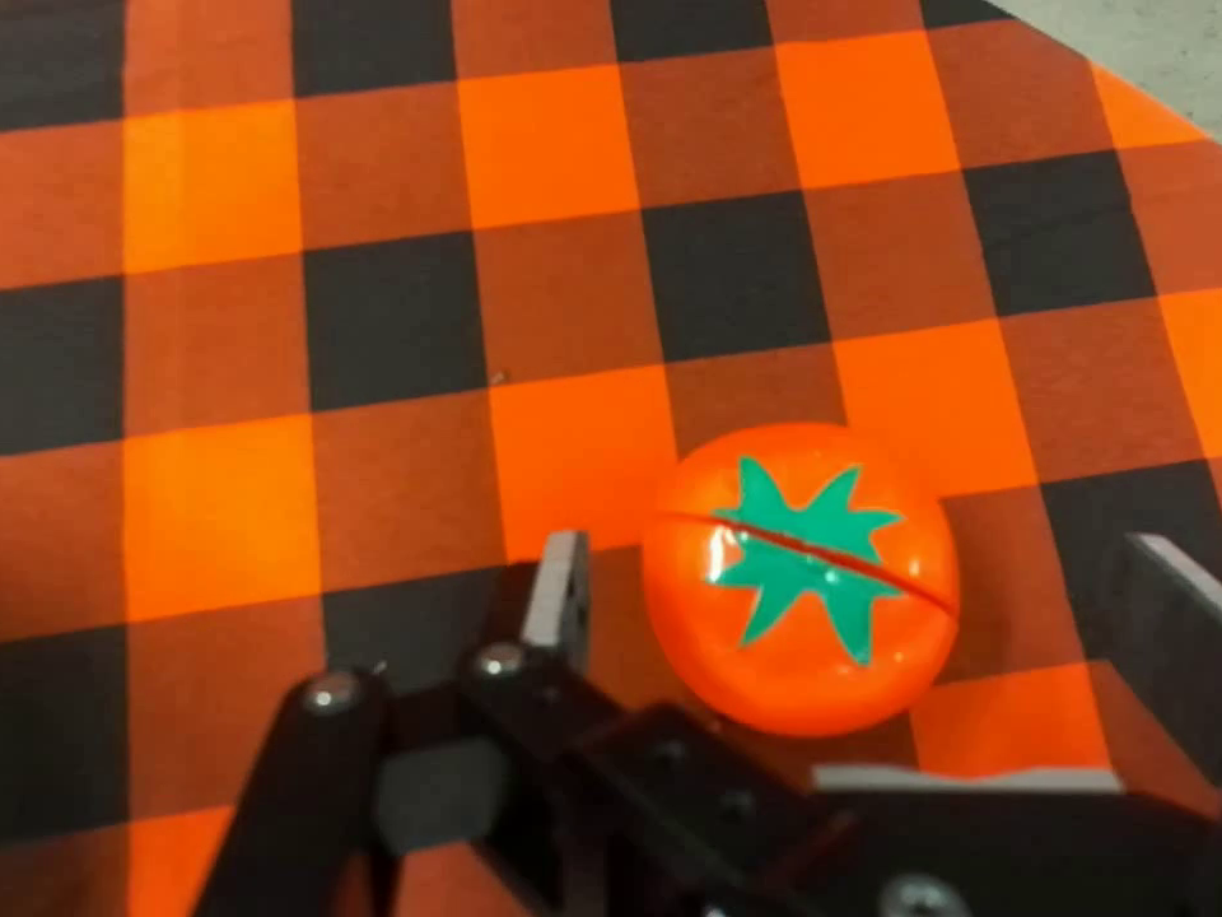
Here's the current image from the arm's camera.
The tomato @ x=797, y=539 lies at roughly 6.6 inches from the camera.
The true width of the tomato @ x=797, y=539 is 2.2 inches.
